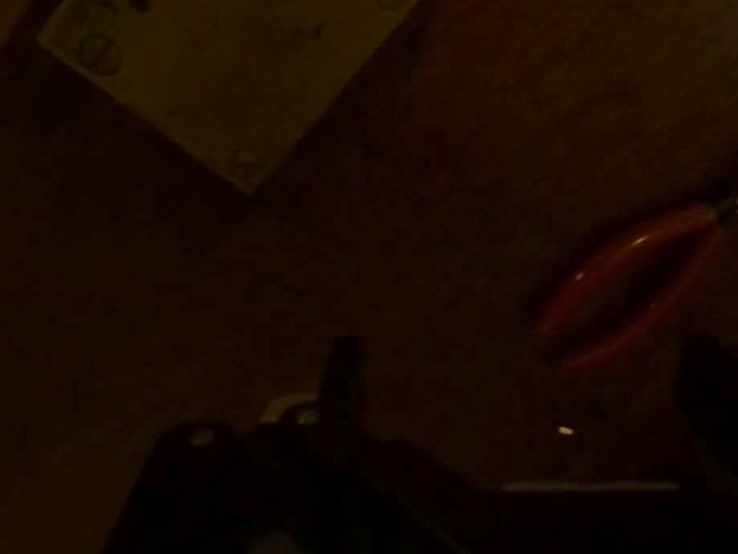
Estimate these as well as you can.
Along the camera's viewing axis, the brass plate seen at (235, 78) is 15.9 cm out.
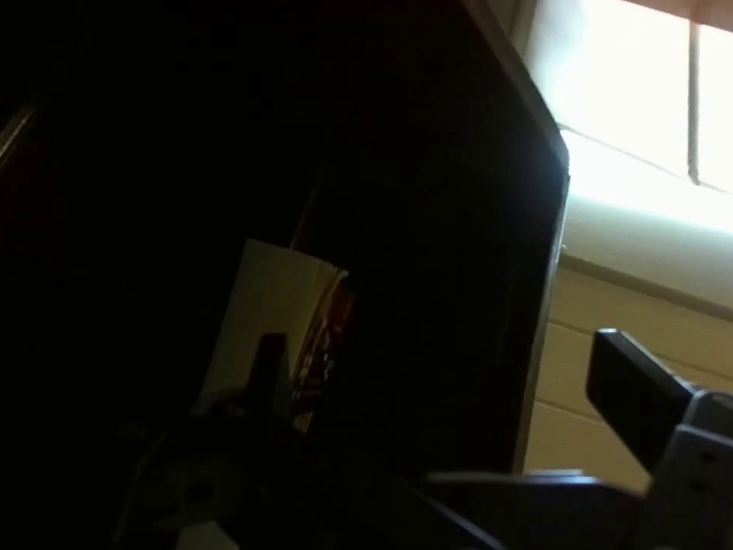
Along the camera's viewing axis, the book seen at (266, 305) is 18.8 cm out.
